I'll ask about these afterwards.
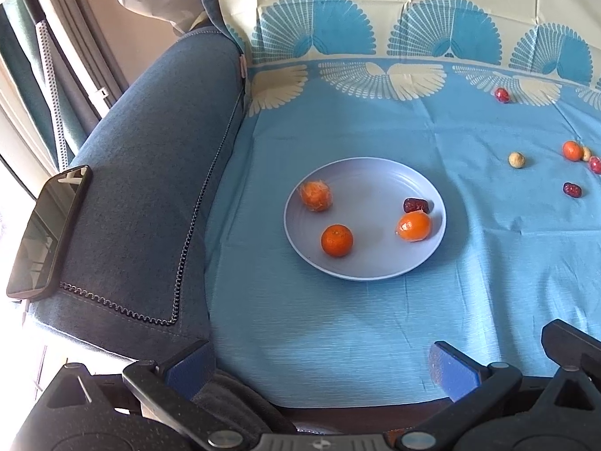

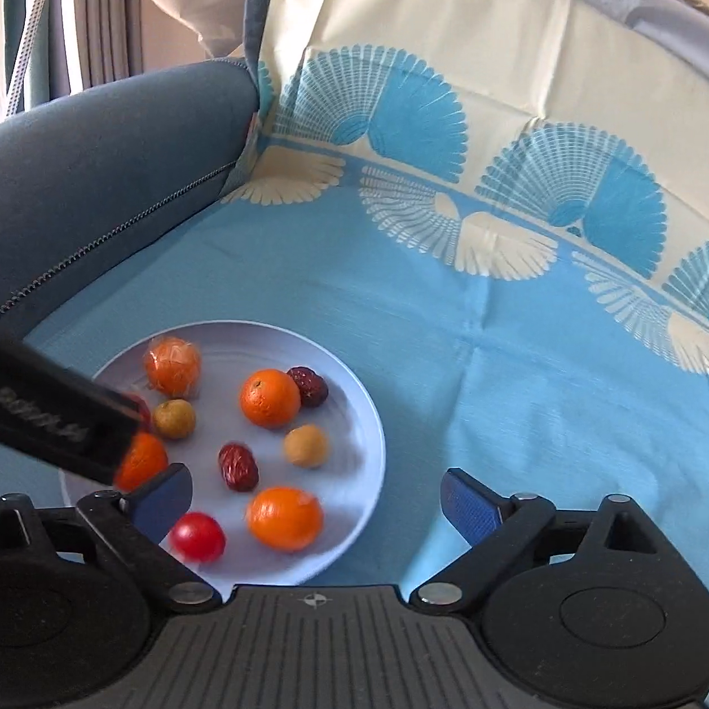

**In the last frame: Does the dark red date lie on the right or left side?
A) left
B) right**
A

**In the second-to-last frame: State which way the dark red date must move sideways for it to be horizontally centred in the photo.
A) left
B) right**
A

